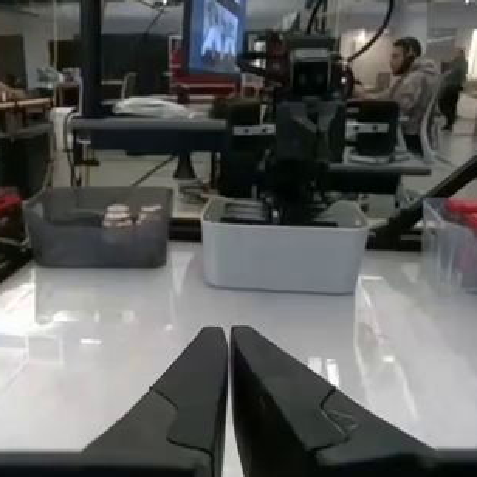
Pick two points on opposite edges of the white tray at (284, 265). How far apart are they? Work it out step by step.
Actual span ≈ 18.0 cm
Edges: (201, 241), (362, 253)
Apparent span = √((362 − 201)² + (253 − 241)²) = 161 px
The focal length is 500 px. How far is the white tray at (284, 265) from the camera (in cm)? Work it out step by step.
Depth = focal length × actual span / apparent span = 500 × 18.0 / 161 = 55.9 cm
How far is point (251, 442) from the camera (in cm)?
8.4
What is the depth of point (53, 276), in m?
0.643
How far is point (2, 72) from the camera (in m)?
4.041
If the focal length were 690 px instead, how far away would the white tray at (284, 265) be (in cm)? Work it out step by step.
Depth = focal length × actual span / apparent span = 690 × 18.0 / 161 = 77.1 cm
